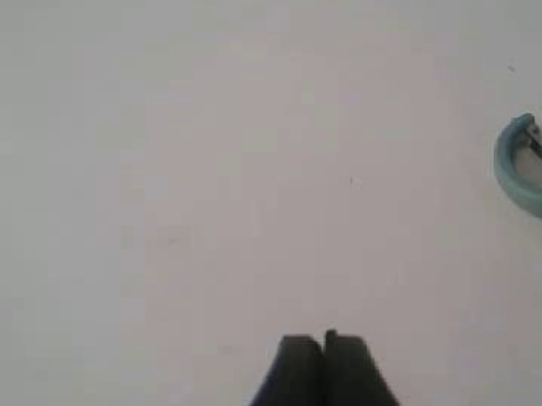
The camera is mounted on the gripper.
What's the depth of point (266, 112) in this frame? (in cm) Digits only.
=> 39.8
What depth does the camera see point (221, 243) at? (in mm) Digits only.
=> 327
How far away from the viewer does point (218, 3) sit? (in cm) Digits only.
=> 49.9
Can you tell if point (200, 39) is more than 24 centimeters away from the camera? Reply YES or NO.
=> YES
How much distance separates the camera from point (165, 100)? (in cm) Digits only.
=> 41.9
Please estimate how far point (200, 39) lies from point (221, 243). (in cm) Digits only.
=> 18.4
